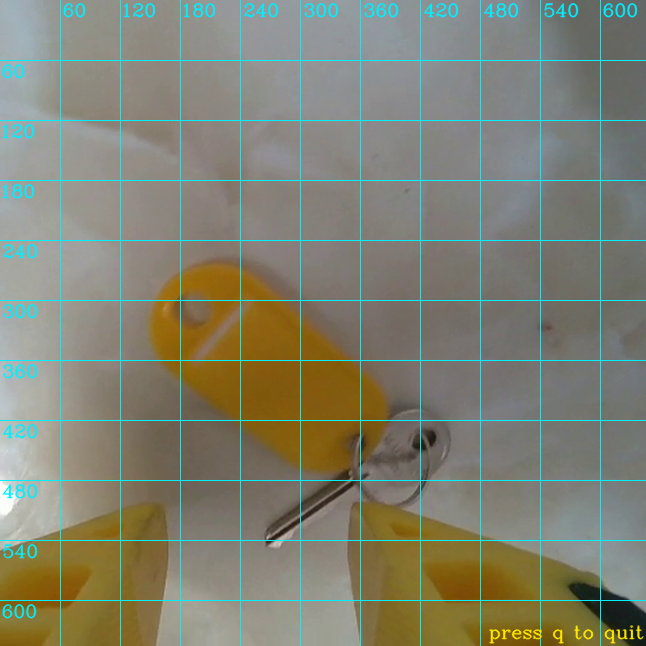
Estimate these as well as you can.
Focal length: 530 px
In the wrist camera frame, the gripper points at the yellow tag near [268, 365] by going up.
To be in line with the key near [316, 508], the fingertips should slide 0.5 inches to the right.
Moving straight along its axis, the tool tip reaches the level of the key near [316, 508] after 0.4 inches.
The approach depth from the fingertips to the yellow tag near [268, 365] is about 0.5 inches.
